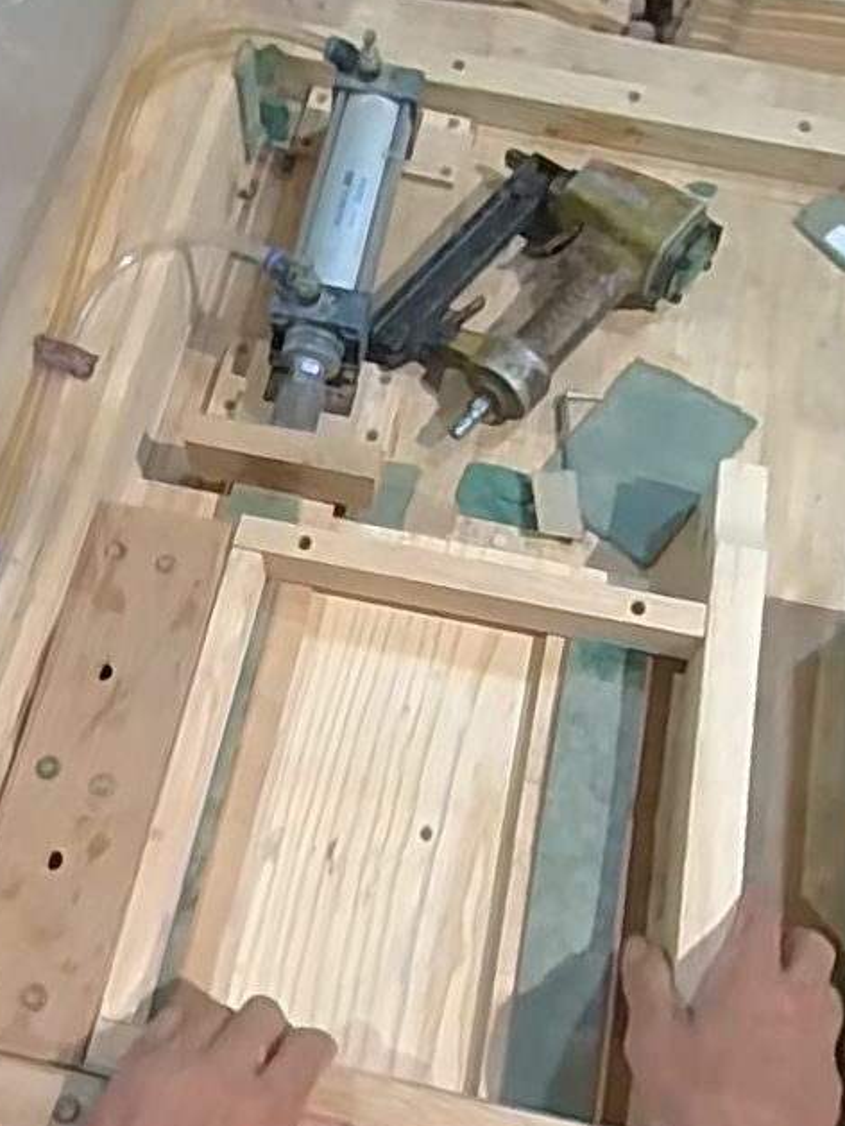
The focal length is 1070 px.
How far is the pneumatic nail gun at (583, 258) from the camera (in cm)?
71.5
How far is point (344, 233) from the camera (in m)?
0.67
